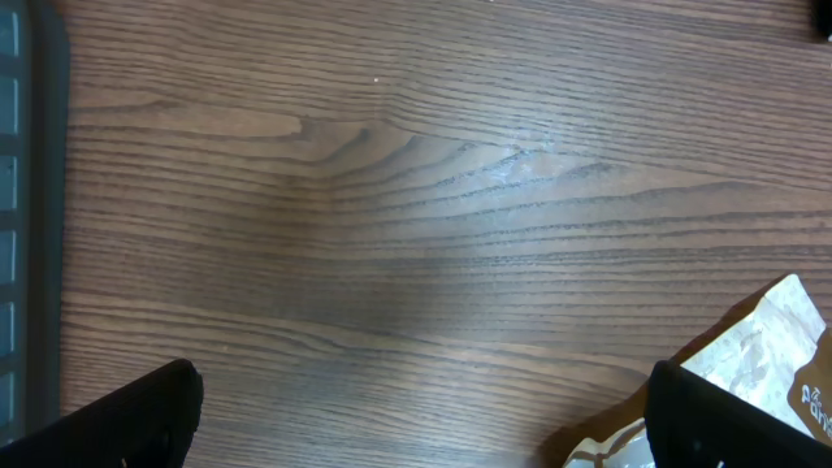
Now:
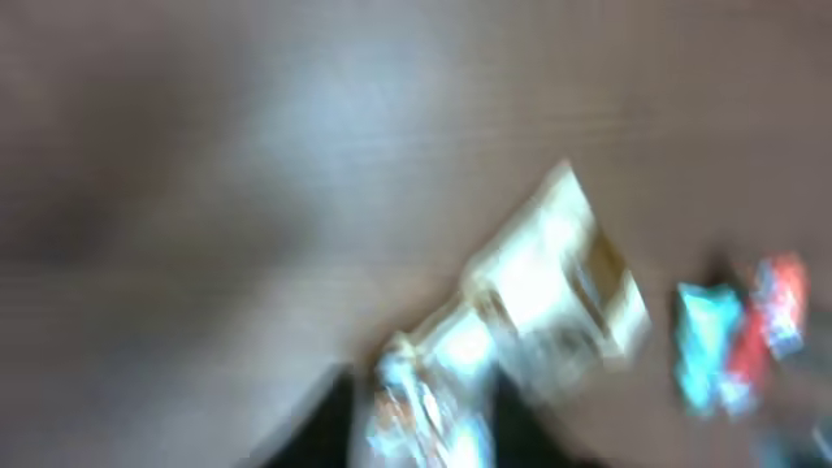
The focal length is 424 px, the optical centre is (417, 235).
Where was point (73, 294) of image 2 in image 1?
[301, 328]
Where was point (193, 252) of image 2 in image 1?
[394, 304]
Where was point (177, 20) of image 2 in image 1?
[407, 110]
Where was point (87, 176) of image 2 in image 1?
[325, 233]
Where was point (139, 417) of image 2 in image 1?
[332, 443]
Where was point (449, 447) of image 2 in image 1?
out of view
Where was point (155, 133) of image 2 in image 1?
[378, 201]
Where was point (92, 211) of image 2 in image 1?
[325, 262]
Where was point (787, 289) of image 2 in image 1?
out of view
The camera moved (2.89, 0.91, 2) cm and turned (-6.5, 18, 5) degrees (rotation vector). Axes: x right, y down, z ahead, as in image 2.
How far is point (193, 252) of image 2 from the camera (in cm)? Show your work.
Match in image 1: (394, 304)
Lens distortion: small
With the camera's turn undone = (394, 304) rotated by (6.5, -18, -5) degrees = (259, 266)
Parallax in x = 259 - 193 = 66 px
Pixels from centre = 259 - 417 = -158 px
Depth = (focal length * move right - pixels from centre * move ahead) / parallax = (424 * 2.89 - (-158) * 2) / 66 = (1225.36 - (-316)) / 66 = 1541.36 / 66 = 23.4 cm
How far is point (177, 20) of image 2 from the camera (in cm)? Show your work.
Match in image 1: (407, 110)
Lens distortion: small
With the camera's turn undone = (407, 110) rotated by (6.5, -18, -5) degrees = (250, 53)
Parallax in x = 250 - 177 = 73 px
Pixels from centre = 250 - 417 = -167 px
Depth = (focal length * move right - pixels from centre * move ahead) / parallax = (424 * 2.89 - (-167) * 2) / 73 = (1225.36 - (-334)) / 73 = 1559.36 / 73 = 21.4 cm
